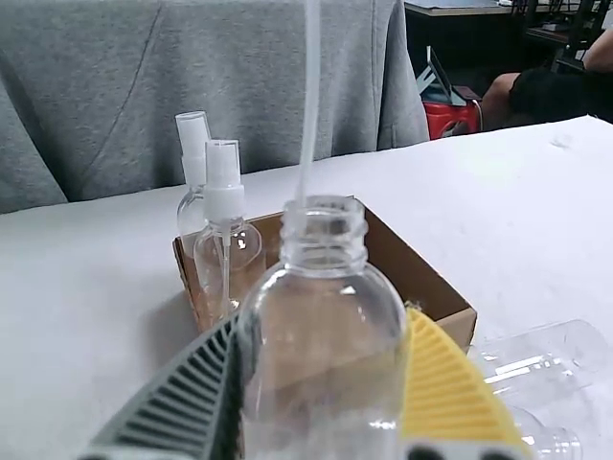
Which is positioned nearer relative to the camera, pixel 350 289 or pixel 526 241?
pixel 350 289

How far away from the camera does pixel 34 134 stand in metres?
0.443

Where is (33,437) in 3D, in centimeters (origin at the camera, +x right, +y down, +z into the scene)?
(-16.3, 12.2, 25.5)

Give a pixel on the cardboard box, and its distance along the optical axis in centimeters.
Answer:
[433, 287], 28.7 centimeters

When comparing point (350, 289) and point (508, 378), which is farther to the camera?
point (508, 378)

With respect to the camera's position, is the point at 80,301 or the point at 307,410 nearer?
the point at 307,410

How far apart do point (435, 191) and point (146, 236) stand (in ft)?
0.985

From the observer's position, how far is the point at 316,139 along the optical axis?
525 mm

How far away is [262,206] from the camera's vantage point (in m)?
0.449

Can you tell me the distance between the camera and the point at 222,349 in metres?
0.101

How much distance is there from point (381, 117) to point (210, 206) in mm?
392

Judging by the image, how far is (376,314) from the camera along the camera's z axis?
0.101 meters

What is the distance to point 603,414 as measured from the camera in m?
0.260

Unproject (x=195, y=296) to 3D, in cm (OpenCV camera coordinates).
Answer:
(-7.8, 4.5, 30.1)

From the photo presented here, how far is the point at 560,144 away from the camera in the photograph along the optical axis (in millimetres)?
564

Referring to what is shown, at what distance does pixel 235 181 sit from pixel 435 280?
145 millimetres

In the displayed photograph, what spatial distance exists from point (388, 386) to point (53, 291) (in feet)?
1.097

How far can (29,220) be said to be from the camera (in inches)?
16.89

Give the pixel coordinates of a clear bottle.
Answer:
[326, 234]
